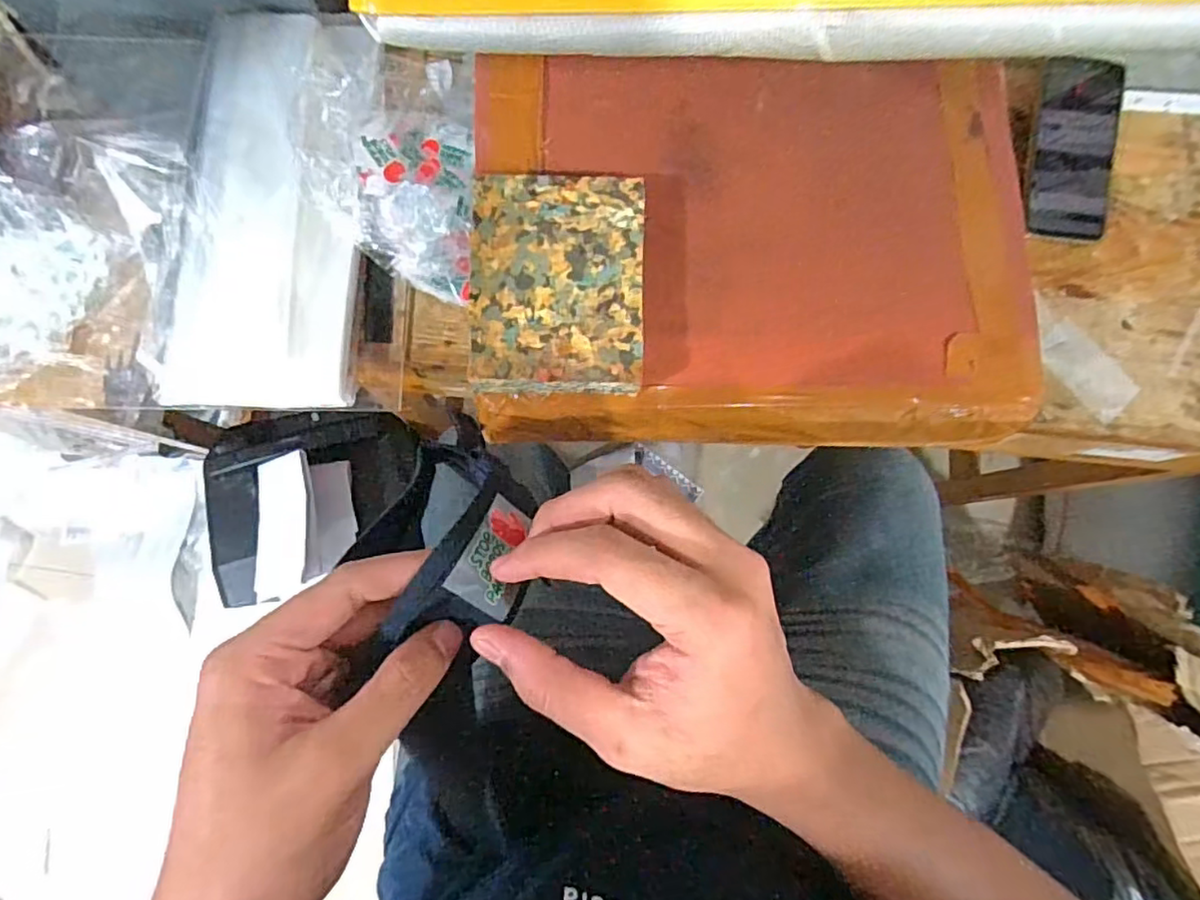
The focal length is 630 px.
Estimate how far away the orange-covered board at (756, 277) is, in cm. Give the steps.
Edges: (476, 402), (1041, 402)
Actual size across the line of sight ≈ 39.6 cm
Size in the image = 1041 − 476 = 565 px
Depth = focal length × actual size / size in the image = 630 × 39.6 / 565 = 44.2 cm
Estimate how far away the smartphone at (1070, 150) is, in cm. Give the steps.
Edges: (1085, 59), (1060, 238)
Actual size across the line of sight ≈ 16.9 cm
Size in the image = √((1085 − 1060)² + (238 − 59)²) = 181 px
Depth = focal length × actual size / size in the image = 630 × 16.9 / 181 = 58.8 cm
